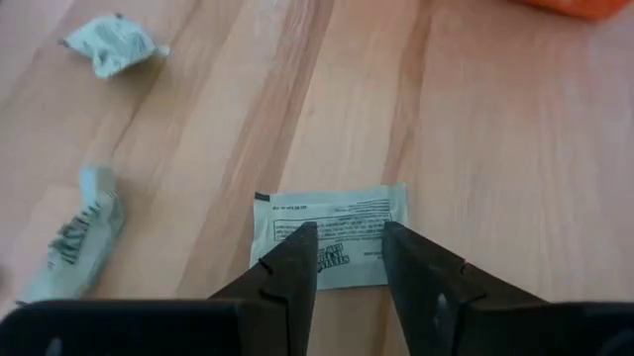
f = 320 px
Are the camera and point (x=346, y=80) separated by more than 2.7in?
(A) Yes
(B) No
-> (A) Yes
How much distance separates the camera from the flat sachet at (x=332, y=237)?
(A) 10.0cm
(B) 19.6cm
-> (A) 10.0cm
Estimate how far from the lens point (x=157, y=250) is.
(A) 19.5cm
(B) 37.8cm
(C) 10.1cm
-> (C) 10.1cm
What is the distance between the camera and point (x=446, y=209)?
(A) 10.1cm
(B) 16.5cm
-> (A) 10.1cm
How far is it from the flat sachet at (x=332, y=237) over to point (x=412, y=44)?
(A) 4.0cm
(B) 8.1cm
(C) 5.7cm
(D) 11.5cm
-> (B) 8.1cm
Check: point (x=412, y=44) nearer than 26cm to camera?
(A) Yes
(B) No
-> (A) Yes
